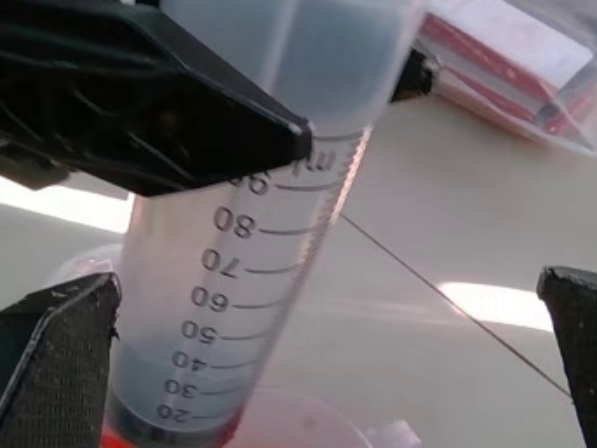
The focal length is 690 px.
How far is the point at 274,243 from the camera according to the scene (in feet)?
0.42

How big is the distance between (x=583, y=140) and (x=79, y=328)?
47.5 cm

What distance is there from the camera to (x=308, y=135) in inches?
3.79

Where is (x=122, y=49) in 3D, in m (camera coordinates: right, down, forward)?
(-0.026, -0.026, 0.102)

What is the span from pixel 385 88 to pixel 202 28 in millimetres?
31

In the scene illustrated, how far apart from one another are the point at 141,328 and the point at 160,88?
2.61 inches

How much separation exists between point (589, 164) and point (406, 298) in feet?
0.67

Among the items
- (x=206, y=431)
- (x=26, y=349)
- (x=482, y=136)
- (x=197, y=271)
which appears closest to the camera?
(x=26, y=349)

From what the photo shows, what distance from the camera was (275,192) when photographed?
119 millimetres

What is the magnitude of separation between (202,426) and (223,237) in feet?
0.20

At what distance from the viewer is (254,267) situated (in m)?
0.13

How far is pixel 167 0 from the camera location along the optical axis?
107 millimetres

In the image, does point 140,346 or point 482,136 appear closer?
point 140,346

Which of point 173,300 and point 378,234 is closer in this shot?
point 173,300

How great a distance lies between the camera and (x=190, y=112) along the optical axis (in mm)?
99

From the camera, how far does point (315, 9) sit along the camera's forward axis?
10.2 cm

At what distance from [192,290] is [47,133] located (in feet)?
0.14

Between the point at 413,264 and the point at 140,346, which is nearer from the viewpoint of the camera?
the point at 140,346

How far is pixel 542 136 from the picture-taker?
0.52m

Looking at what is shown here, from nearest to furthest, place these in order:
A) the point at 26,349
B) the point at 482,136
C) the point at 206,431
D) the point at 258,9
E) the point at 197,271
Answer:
the point at 26,349 < the point at 258,9 < the point at 197,271 < the point at 206,431 < the point at 482,136

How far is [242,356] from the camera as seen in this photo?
150 millimetres

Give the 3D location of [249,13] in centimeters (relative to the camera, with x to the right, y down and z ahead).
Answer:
(-0.7, -3.1, 10.3)

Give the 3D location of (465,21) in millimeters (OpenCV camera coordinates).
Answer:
(129, -156, 546)
